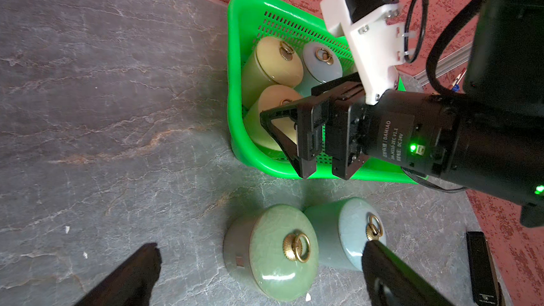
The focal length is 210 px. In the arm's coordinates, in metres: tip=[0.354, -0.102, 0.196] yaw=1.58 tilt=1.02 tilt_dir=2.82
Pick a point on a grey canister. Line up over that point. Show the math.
Grey canister: pixel (340, 220)
Where the gripper would land: (186, 249)
Error right in the image ≈ 0.158 m
Error up in the image ≈ 0.028 m
Image right, in the arm's axes = (cos(yaw), sin(yaw)) = (cos(1.58), sin(1.58)) = (-0.009, 1.000)
Image up, in the arm's axes = (-sin(yaw), cos(yaw)) = (-1.000, -0.009)
Move = error right × image right + error up × image up = 0.158 × (-0.009, 1.000) + 0.028 × (-1.000, -0.009) = (-0.029, 0.158) m
New position = tip + move = (0.354, -0.102) + (-0.029, 0.158) = (0.325, 0.056) m
Length of the move = √((-0.029)² + 0.158²) = 0.161 m
Already lined up (within 0.02 m)? 0.161 ≥ 0.02, so no
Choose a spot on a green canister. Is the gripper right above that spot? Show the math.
Green canister: pixel (270, 242)
Where the gripper would land: (186, 249)
Error right in the image ≈ 0.059 m
Error up in the image ≈ 0.005 m
Image right, in the arm's axes = (cos(yaw), sin(yaw)) = (cos(1.58), sin(1.58)) = (-0.009, 1.000)
Image up, in the arm's axes = (-sin(yaw), cos(yaw)) = (-1.000, -0.009)
Move = error right × image right + error up × image up = 0.059 × (-0.009, 1.000) + 0.005 × (-1.000, -0.009) = (-0.006, 0.059) m
New position = tip + move = (0.354, -0.102) + (-0.006, 0.059) = (0.348, -0.043) m
Length of the move = √((-0.006)² + 0.059²) = 0.059 m
Lined up (within 0.02 m)? 0.059 ≥ 0.02, so no
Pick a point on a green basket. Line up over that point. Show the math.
Green basket: pixel (260, 17)
Where the gripper would land: (186, 249)
Error right in the image ≈ 0.054 m
Error up in the image ≈ 0.309 m
Image right, in the arm's axes = (cos(yaw), sin(yaw)) = (cos(1.58), sin(1.58)) = (-0.009, 1.000)
Image up, in the arm's axes = (-sin(yaw), cos(yaw)) = (-1.000, -0.009)
Move = error right × image right + error up × image up = 0.054 × (-0.009, 1.000) + 0.309 × (-1.000, -0.009) = (-0.309, 0.051) m
New position = tip + move = (0.354, -0.102) + (-0.309, 0.051) = (0.045, -0.051) m
Length of the move = √((-0.309)² + 0.051²) = 0.313 m
Already lined up (within 0.02 m)? 0.313 ≥ 0.02, so no
